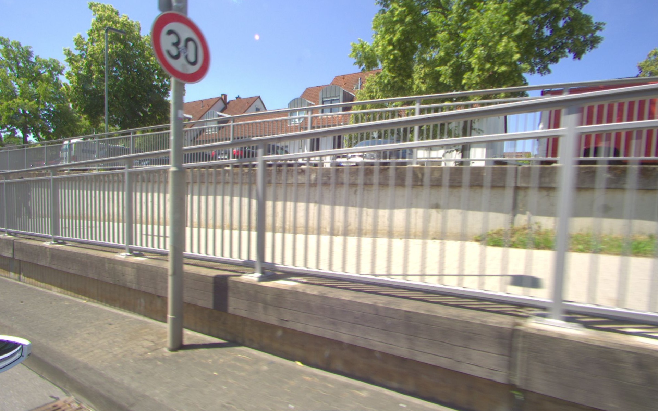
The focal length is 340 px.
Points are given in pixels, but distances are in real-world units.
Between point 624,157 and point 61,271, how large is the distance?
1169cm

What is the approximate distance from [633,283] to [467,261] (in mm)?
1594

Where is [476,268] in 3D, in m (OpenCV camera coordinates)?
(1.74, 0.65, 4.00)

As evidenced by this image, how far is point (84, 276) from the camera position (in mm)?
5116

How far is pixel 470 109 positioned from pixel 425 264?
230cm

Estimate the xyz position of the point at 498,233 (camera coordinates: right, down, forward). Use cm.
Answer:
(291, 36, 580)

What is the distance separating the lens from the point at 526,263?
4.26 meters

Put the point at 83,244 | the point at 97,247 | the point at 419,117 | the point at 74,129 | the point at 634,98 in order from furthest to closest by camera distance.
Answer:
1. the point at 74,129
2. the point at 83,244
3. the point at 97,247
4. the point at 419,117
5. the point at 634,98

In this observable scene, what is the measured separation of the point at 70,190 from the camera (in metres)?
5.55

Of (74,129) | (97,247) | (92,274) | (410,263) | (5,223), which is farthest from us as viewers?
(74,129)

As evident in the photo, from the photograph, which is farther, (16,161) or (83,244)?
(16,161)

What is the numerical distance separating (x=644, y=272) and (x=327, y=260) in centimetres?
357

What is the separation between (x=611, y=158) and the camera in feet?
5.99

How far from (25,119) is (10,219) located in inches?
807

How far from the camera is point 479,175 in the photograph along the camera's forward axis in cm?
586

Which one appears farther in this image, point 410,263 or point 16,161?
point 16,161

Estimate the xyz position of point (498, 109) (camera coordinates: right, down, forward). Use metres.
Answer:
(1.06, -0.61, 2.10)

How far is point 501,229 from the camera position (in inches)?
229

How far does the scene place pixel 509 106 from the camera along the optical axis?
2057mm

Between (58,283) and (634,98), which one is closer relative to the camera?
(634,98)

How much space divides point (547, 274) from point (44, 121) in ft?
95.7

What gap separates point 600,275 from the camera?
3.55 m

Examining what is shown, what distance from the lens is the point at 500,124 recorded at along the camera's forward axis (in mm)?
5775
